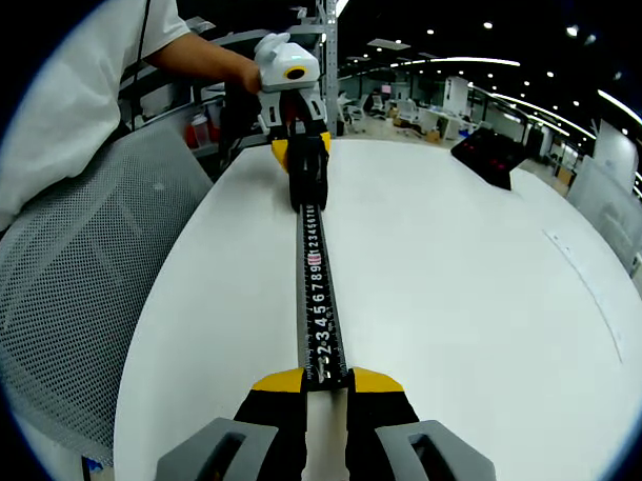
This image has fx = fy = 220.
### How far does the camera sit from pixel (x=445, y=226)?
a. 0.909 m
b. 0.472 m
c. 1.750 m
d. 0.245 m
d

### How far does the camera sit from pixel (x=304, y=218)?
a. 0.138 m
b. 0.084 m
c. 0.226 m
c

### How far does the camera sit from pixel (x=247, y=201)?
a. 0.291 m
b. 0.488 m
a

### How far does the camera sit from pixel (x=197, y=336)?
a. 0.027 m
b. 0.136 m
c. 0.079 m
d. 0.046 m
b

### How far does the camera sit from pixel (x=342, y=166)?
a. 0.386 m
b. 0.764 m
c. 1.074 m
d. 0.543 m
a

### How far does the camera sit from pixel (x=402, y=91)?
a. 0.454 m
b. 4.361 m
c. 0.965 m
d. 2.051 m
b

